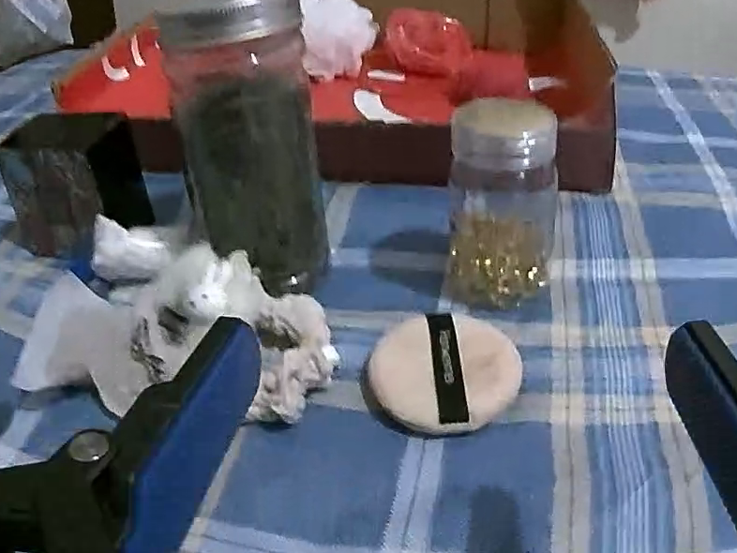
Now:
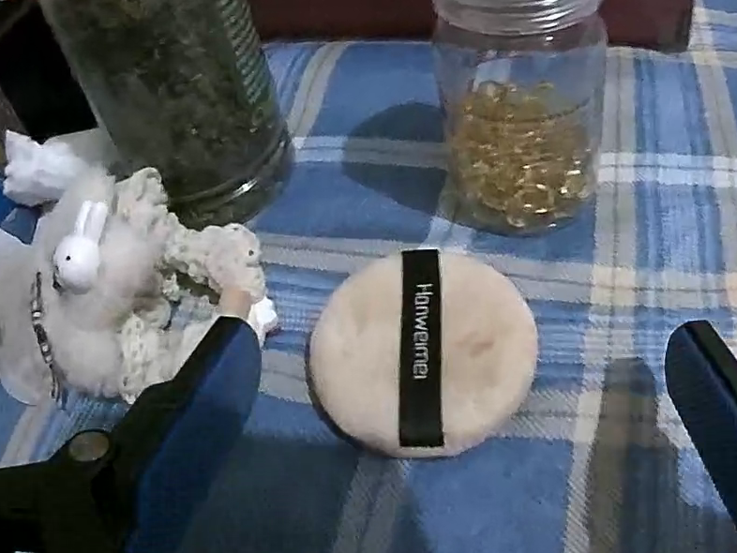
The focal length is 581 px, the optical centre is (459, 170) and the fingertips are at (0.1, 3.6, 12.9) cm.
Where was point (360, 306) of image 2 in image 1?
[401, 343]
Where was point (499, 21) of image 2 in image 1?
[496, 162]
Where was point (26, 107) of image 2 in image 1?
[106, 202]
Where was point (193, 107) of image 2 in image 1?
[276, 212]
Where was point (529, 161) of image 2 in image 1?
[508, 258]
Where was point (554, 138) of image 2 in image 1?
[525, 245]
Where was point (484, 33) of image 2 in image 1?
[486, 170]
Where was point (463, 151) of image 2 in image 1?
[463, 252]
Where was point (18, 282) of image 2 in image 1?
[116, 330]
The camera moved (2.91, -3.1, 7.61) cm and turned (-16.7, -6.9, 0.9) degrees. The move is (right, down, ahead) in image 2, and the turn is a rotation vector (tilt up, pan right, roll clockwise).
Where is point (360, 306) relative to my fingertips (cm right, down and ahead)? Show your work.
Match in image 1: (401, 343)
Lens distortion: small
Without the rotation = (401, 343) rotated by (16.7, 6.9, -0.9) degrees = (474, 169)
Disparity in y = 169 - 306 = -137 px
Pixels from centre = 169 - 170 = -1 px
Depth = (focal length * move down - pixels from centre * move ahead) / disparity = (581 * (-3.1) - (-1) * 7.61) / (-137) = (-1801.1 - (-7.61)) / (-137) = -1793.49 / (-137) = 13.1 cm
Right of the camera = (x - centre x) * depth / focal length = (360 - 459) * 13.1 / 581 = -2.2 cm
Down from the camera = (y - centre y) * depth / focal length = (306 - 170) * 13.1 / 581 = 3.1 cm
From the fingertips = (right, down, depth) - fingertips = (-2.2, 3.1, 13.1) - (0.1, 3.6, 12.9) = (-2.3, -0.5, 0.2) cm
Between the fingers? maybe
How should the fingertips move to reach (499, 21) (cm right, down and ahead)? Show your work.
Match in image 1: (496, 162)
Lens distortion: small
Without the rotation = (496, 162) rotated by (16.7, 6.9, -0.9) degrees = (570, -16)
Disparity in x = 570 - 499 = 71 px
Pixels from centre = 570 - 459 = 111 px
Depth = (focal length * move right - pixels from centre * move ahead) / disparity = (581 * 2.91 - 111 * 7.61) / 71 = (1690.71 - 844.71) / 71 = 846 / 71 = 11.9 cm
Right of the camera = (x - centre x) * depth / focal length = (499 - 459) * 11.9 / 581 = 0.8 cm
Down from the camera = (y - centre y) * depth / focal length = (21 - 170) * 11.9 / 581 = -3.1 cm
From the fingertips = (right, down, depth) - fingertips = (0.8, -3.1, 11.9) - (0.1, 3.6, 12.9) = (0.7, -6.7, -1.0) cm
Between the fingers? no
